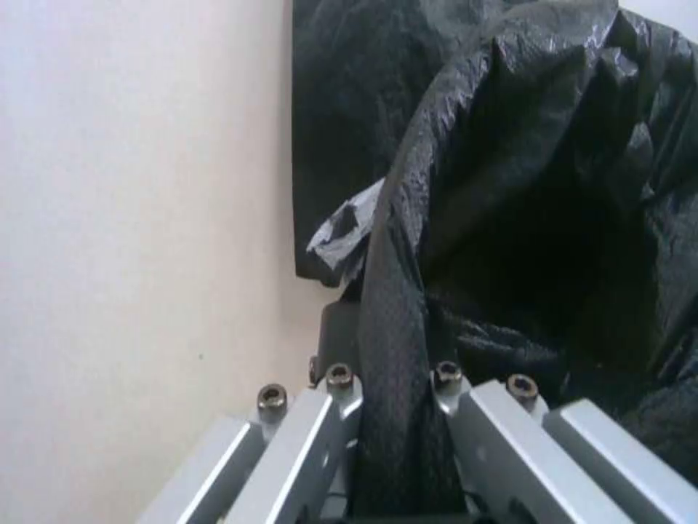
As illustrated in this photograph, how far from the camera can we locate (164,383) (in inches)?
15.25

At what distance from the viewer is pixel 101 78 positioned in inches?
11.29

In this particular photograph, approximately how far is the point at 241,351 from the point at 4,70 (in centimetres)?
26.6

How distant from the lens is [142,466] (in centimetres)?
41.2

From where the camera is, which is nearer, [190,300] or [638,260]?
[638,260]

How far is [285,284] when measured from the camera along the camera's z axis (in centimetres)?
38.2

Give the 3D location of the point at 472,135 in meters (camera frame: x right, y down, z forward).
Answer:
(0.043, -0.035, 0.123)

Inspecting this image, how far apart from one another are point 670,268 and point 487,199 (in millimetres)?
82

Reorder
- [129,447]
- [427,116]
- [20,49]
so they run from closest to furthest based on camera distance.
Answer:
[427,116] → [20,49] → [129,447]

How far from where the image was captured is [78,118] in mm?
289

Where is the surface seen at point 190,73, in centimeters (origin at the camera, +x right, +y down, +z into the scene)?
(-13.8, -12.8, 30.4)

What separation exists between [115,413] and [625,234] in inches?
18.17

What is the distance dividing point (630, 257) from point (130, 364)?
1.392 ft

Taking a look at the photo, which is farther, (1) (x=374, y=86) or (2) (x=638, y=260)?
(1) (x=374, y=86)

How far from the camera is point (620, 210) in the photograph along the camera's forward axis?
0.147 meters

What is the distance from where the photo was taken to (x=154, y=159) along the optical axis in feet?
1.026

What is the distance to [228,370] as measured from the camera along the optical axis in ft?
1.299
